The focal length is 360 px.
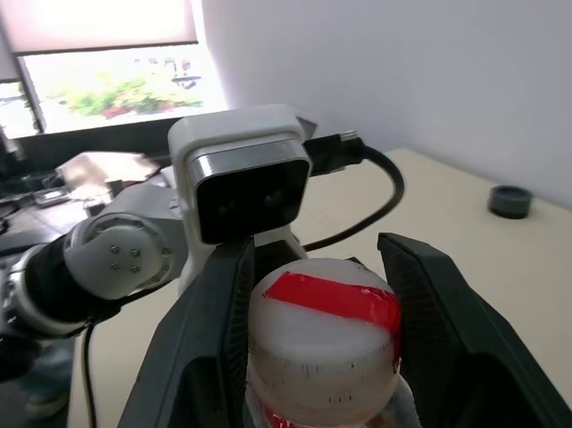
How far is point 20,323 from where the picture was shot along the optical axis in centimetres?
23.2

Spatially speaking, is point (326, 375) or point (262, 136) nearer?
point (326, 375)

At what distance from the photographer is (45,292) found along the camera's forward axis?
0.747 ft

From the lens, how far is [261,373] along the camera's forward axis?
3.31 inches

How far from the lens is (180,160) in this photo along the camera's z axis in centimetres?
11.5

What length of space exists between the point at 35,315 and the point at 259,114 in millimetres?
214

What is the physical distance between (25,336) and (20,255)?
57 millimetres

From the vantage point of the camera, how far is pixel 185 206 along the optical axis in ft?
0.402

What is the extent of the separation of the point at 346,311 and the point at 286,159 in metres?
0.056

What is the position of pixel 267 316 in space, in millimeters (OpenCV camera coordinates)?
(-4, 25, 85)

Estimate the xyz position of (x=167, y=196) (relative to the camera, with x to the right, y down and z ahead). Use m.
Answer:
(-0.077, -0.011, 0.232)

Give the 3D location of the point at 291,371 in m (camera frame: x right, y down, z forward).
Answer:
(0.001, 0.034, 0.077)

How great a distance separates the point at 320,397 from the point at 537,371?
4.1 centimetres

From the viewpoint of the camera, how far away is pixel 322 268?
0.089m

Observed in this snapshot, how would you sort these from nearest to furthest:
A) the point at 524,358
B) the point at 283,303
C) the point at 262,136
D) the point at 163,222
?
the point at 524,358
the point at 283,303
the point at 262,136
the point at 163,222

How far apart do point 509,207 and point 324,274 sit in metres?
0.593

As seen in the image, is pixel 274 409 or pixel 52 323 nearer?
pixel 274 409

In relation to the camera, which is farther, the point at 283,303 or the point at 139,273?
the point at 139,273

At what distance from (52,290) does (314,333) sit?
0.218 m

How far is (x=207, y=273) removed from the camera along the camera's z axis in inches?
3.04

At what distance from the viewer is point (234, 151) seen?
0.116 m

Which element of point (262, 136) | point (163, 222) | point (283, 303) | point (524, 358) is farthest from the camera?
point (163, 222)

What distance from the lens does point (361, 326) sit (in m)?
0.079
